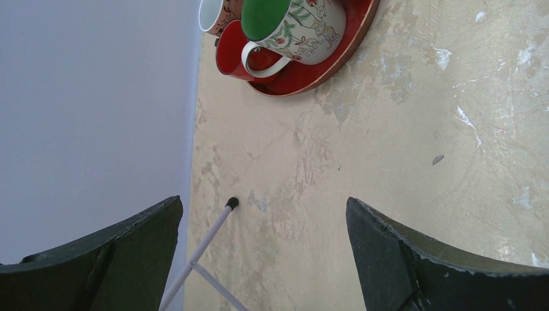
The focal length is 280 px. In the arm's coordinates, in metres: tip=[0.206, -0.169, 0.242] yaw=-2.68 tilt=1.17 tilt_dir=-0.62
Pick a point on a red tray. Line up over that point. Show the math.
Red tray: at (300, 78)
Where the gripper would land: (426, 196)
Error right in the picture ≈ -0.176 m
Error up in the picture ≈ 0.181 m
Picture right, in the arm's axes = (cos(yaw), sin(yaw)) = (cos(-2.68), sin(-2.68)) = (-0.895, -0.445)
Picture up, in the arm's axes = (-sin(yaw), cos(yaw)) = (0.445, -0.895)
Move = error right · picture right + error up · picture up = -0.176 · (-0.895, -0.445) + 0.181 · (0.445, -0.895) = (0.238, -0.084) m
New position = tip + move = (0.206, -0.169) + (0.238, -0.084) = (0.444, -0.253) m
Distance to move = √(0.238² + (-0.084)²) = 0.252 m
Lined up before the move (within 0.02 m)? 0.252 ≥ 0.02, so no
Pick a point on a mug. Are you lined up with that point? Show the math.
Mug: at (296, 27)
Where the gripper would land: (426, 196)
Error right in the picture ≈ -0.107 m
Error up in the picture ≈ 0.203 m
Picture right, in the arm's axes = (cos(yaw), sin(yaw)) = (cos(-2.68), sin(-2.68)) = (-0.895, -0.445)
Picture up, in the arm's axes = (-sin(yaw), cos(yaw)) = (0.445, -0.895)
Move = error right · picture right + error up · picture up = -0.107 · (-0.895, -0.445) + 0.203 · (0.445, -0.895) = (0.186, -0.134) m
New position = tip + move = (0.206, -0.169) + (0.186, -0.134) = (0.392, -0.303) m
Distance to move = √(0.186² + (-0.134)²) = 0.229 m
Lined up (within 0.02 m)? 0.229 ≥ 0.02, so no
